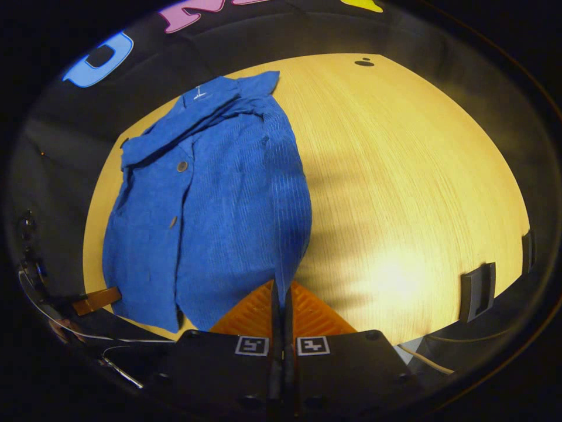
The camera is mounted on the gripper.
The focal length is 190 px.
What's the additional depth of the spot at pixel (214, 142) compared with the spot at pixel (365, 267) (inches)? 4.2 inches
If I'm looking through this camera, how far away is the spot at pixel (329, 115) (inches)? 10.1 inches
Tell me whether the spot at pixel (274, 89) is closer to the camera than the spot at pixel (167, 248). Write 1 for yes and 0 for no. 0
